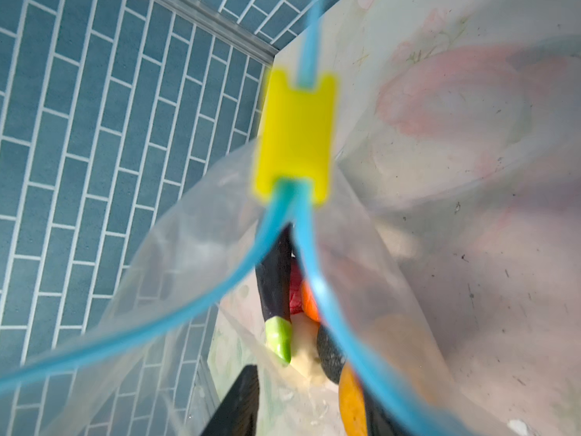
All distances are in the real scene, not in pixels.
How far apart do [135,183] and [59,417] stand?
0.479 m

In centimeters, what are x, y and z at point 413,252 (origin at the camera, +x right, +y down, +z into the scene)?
(10.9, 2.9, 22.4)

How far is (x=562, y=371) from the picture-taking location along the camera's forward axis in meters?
0.132

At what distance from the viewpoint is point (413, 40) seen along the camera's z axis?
271mm

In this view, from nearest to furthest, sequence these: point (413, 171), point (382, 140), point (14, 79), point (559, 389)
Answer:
1. point (559, 389)
2. point (413, 171)
3. point (382, 140)
4. point (14, 79)

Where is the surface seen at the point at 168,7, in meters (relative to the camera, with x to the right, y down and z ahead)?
(-0.245, -0.400, 0.566)

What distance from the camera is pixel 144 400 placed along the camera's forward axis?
2.090 feet

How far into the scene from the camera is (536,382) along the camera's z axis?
0.140 meters

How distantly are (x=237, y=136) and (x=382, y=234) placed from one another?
1.660 feet

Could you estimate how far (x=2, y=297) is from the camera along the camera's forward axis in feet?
1.644

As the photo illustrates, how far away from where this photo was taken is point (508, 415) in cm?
14.8

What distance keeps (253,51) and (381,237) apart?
0.574 meters

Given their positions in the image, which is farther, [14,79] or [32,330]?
[32,330]

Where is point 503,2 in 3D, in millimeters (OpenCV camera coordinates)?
(167, -157, 200)

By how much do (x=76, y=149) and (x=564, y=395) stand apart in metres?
0.708

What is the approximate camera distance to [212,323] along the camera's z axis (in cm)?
69.1

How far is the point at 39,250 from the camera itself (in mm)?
517

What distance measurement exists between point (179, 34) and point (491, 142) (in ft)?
2.066

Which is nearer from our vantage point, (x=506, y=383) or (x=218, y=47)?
(x=506, y=383)

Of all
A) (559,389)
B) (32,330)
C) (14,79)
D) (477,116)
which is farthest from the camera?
(32,330)

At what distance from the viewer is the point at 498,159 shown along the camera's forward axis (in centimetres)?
18.1

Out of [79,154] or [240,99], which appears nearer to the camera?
[79,154]
